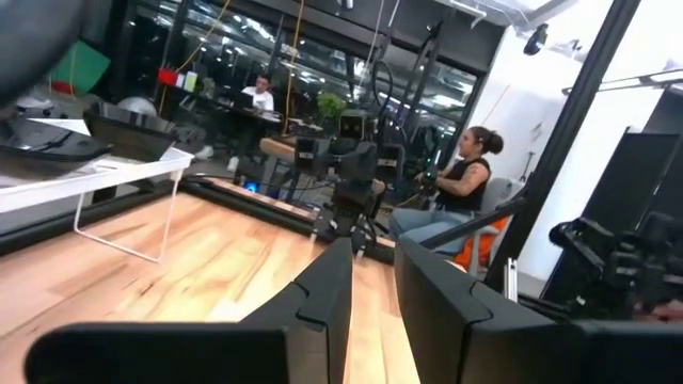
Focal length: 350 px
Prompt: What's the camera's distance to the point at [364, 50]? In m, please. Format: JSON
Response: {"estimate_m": 4.12}

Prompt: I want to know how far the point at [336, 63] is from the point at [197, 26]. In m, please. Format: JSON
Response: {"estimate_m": 1.83}

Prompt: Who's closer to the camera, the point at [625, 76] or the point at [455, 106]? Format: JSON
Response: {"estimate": "point at [625, 76]"}

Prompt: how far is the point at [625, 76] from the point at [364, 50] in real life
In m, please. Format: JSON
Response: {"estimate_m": 2.63}

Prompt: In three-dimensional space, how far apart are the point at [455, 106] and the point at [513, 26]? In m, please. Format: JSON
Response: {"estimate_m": 1.02}

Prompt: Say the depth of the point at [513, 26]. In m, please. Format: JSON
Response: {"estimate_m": 3.71}

